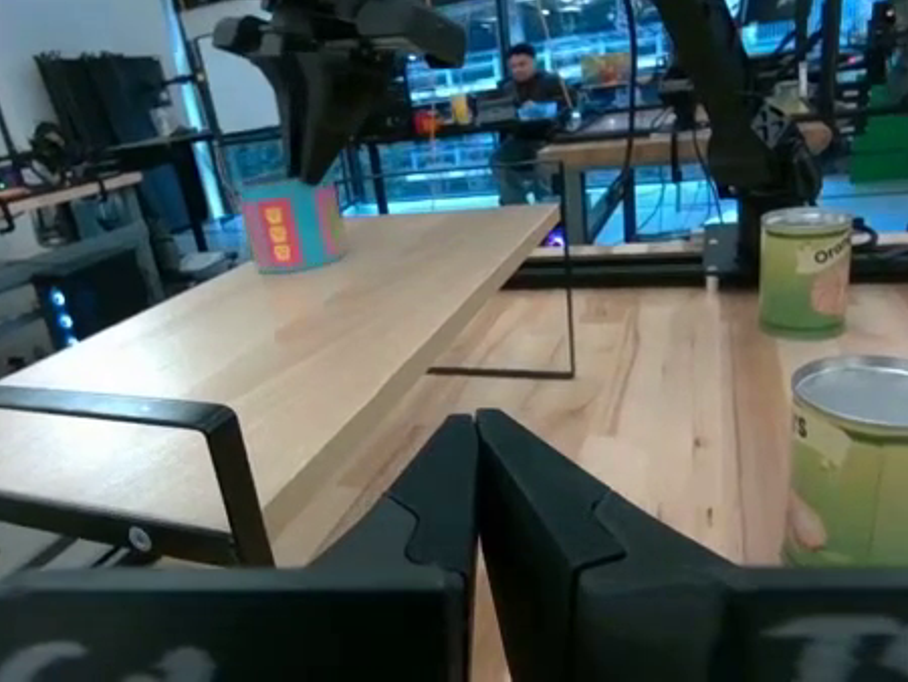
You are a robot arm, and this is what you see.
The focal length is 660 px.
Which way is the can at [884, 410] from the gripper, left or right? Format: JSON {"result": "right"}
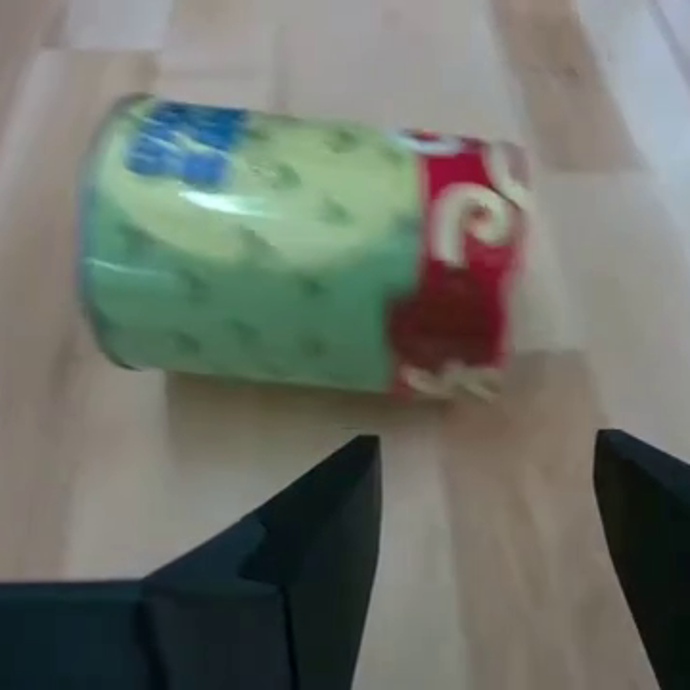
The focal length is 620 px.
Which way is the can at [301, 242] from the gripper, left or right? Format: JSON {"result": "left"}
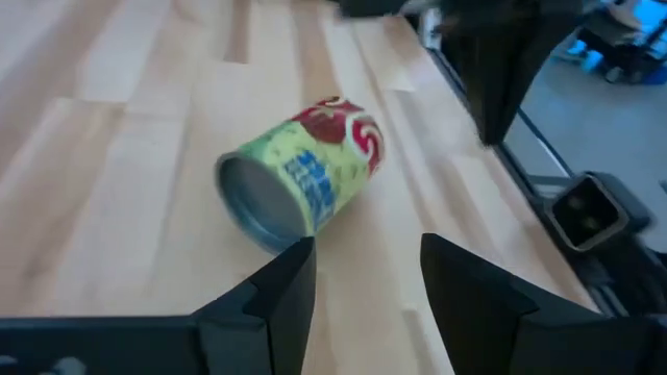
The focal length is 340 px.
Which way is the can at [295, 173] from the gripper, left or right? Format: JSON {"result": "left"}
